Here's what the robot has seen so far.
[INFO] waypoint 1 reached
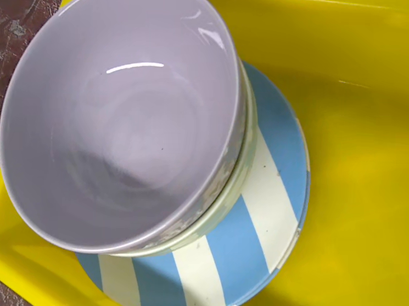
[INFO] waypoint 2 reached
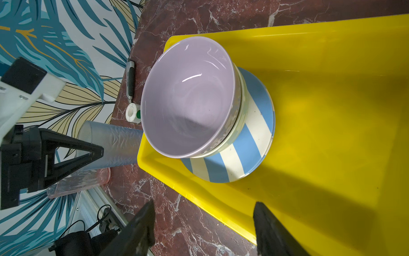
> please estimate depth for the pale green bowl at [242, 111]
Approximately 0.192 metres.
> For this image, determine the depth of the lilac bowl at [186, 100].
Approximately 0.264 metres.
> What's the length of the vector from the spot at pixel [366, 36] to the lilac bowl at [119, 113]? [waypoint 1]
Approximately 0.160 metres.
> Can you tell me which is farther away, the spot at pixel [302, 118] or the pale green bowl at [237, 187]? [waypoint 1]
The spot at pixel [302, 118].
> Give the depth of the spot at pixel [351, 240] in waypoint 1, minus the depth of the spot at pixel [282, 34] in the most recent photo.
0.100 metres.
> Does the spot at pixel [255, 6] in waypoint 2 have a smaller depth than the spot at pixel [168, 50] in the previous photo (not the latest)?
Nope.
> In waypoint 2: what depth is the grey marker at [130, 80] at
Approximately 0.489 metres.
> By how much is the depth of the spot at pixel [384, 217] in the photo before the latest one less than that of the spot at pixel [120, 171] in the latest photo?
0.209 metres.
